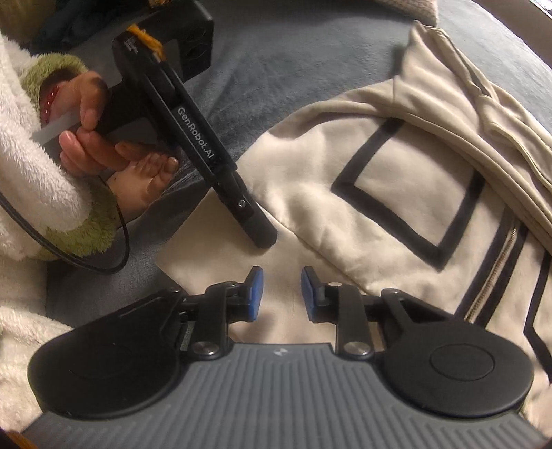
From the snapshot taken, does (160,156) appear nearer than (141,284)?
No

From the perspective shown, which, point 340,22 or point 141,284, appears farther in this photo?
point 340,22

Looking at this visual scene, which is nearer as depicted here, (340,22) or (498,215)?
(498,215)

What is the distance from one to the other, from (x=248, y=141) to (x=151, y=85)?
13.6 cm

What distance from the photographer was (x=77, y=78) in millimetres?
148

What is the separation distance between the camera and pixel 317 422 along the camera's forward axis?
0.036 metres

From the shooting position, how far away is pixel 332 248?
18.8cm

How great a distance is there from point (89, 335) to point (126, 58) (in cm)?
16.6

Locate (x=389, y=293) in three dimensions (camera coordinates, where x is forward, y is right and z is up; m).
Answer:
(0.085, 0.040, -0.029)

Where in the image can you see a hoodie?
(345, 207)

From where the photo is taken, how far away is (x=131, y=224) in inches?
10.52

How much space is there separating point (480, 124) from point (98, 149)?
383mm

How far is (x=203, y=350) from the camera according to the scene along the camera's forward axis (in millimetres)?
56

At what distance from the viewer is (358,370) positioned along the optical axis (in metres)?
0.049

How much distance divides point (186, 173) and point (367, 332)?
0.259 metres

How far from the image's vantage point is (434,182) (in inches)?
7.92

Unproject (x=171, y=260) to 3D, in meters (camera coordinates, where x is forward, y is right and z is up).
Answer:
(0.200, -0.090, -0.040)

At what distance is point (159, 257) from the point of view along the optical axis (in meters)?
0.200
